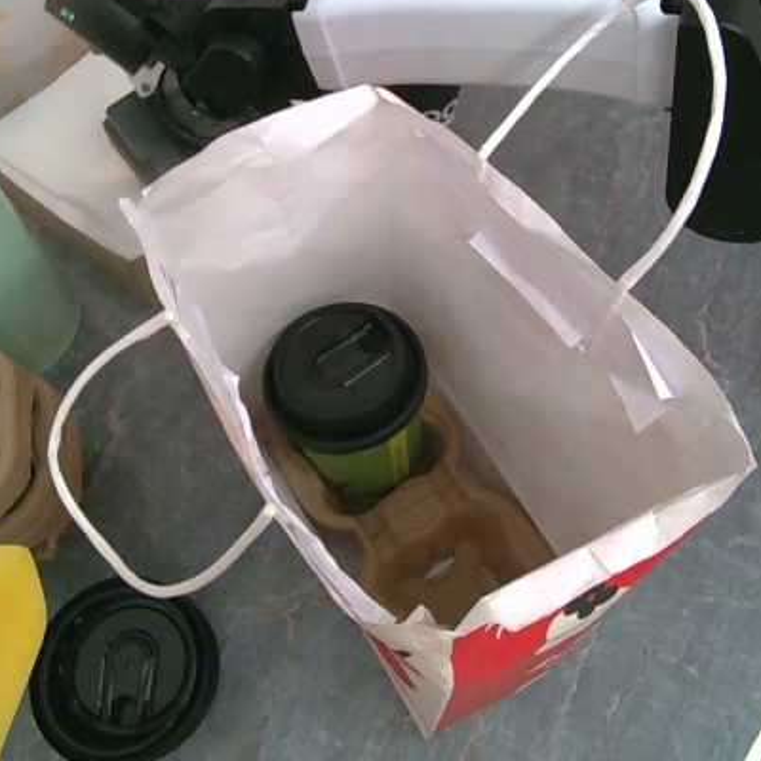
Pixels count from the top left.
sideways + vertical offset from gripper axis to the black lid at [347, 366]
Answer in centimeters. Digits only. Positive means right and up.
[-3.3, -12.8]
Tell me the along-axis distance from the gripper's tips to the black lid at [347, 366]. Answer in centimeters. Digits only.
27.1
